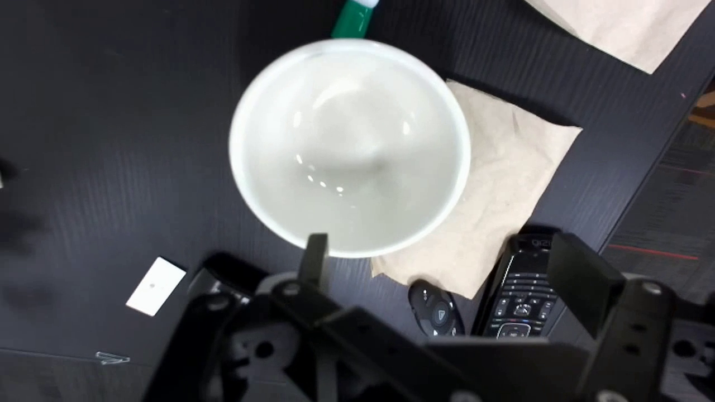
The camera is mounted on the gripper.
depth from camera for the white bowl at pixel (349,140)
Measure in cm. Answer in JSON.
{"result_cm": 28.2}
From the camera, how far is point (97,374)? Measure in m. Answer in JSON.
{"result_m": 1.295}
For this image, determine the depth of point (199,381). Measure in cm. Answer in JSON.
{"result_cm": 8.2}
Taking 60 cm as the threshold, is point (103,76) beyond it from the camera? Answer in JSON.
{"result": false}
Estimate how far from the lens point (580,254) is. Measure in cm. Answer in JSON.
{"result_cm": 13.6}
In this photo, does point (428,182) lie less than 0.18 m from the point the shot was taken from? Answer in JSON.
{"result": false}
